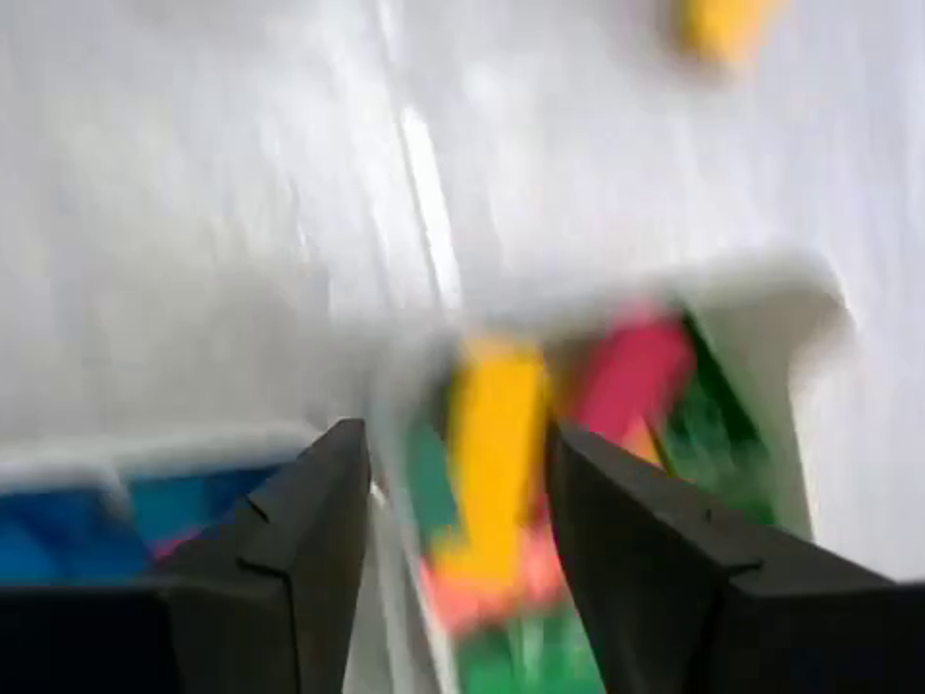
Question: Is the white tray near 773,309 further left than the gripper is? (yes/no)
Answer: No

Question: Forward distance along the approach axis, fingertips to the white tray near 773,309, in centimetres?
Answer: 9.1

